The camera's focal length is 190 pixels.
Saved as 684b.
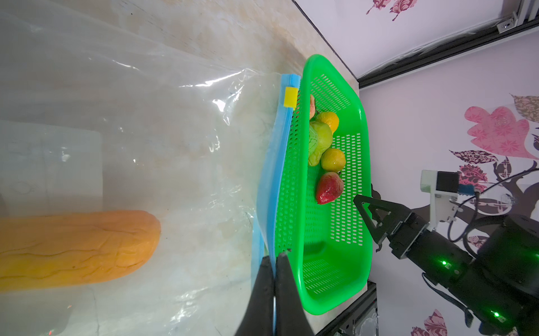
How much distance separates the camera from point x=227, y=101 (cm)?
Somewhere near 29.1 cm.
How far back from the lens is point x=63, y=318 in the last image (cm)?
It's roughly 15.4 cm from the lens.
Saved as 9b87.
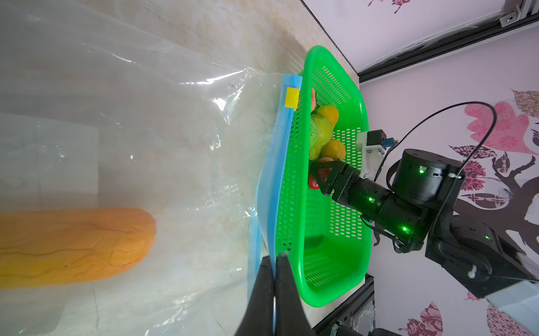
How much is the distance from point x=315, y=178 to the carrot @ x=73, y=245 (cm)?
Roughly 34.1 cm.
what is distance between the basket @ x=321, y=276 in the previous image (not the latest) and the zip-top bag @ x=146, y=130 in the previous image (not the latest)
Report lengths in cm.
That's roughly 34.4 cm.
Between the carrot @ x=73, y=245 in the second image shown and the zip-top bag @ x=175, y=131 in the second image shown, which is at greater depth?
The zip-top bag is deeper.
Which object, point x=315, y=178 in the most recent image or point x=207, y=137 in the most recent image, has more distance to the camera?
Probably point x=315, y=178 in the most recent image.
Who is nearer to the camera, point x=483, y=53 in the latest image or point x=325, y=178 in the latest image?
That would be point x=325, y=178 in the latest image.
